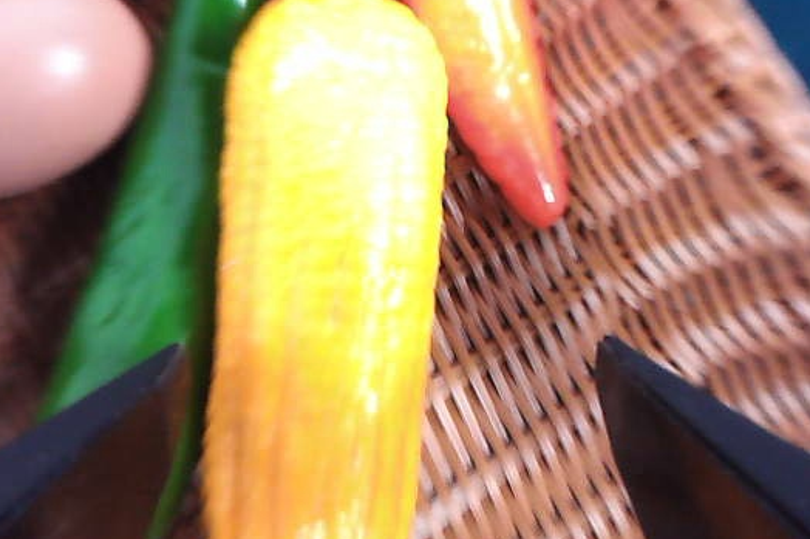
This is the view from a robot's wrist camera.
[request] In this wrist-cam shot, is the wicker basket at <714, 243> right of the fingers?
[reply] yes
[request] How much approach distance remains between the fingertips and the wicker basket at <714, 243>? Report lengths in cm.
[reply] 3.8
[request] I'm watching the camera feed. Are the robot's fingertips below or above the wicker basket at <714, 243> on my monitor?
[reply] below
